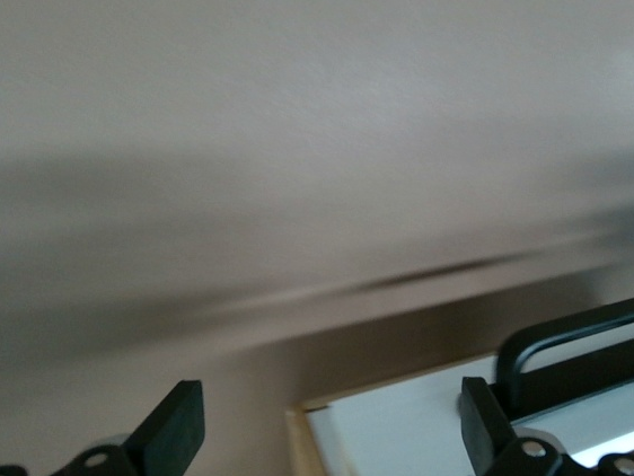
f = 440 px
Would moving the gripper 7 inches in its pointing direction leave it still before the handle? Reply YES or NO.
NO
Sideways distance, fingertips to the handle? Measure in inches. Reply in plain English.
5 inches to the right or so.
